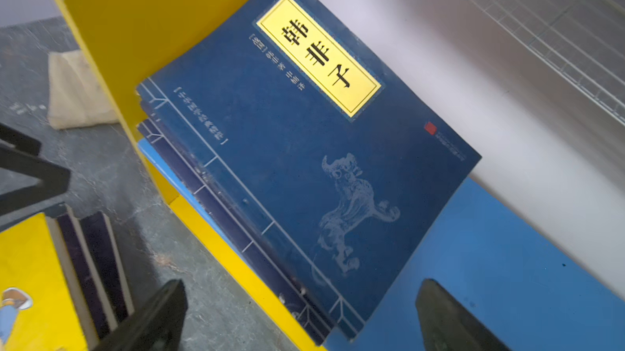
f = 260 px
**In the camera image, which way does the gripper travel when it goes straight from the yellow book at (4,328) over to the navy book at (329,161): right or left?**
right

**Is it wrong to say the yellow book at (4,328) isn't to the left of the navy book at (329,161)?**
yes

